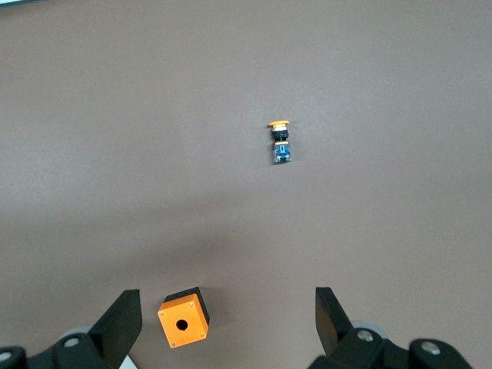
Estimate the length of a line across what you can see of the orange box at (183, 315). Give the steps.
True span: about 9.5 cm
Edge pixels: (176, 294), (192, 342)
Span in the image = sqrt((192 - 176)^2 + (342 - 294)^2) = 51 px
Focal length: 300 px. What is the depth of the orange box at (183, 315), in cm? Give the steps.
Distance = focal length * true span / span in the image = 300 * 9.5 / 51 = 55.9 cm
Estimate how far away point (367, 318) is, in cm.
61.8
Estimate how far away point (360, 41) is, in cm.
56.1
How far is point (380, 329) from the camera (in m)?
0.619
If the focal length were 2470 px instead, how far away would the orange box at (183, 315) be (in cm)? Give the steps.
Distance = focal length * true span / span in the image = 2470 * 9.5 / 51 = 460.1 cm
